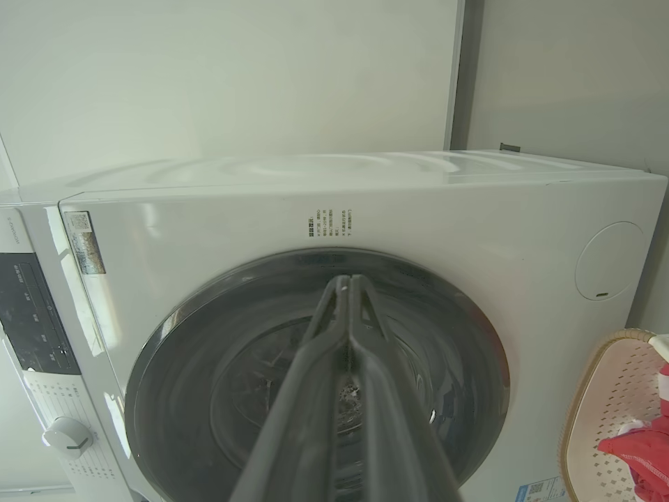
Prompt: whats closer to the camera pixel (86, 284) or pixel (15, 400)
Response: Pixel (86, 284)

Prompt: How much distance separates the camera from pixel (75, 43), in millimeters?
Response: 815 mm

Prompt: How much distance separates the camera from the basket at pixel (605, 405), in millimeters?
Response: 400 mm

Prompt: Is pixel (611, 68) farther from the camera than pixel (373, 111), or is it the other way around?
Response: Pixel (373, 111)

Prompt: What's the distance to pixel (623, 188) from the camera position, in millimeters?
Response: 393 mm

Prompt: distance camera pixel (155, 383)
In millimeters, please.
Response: 403 mm

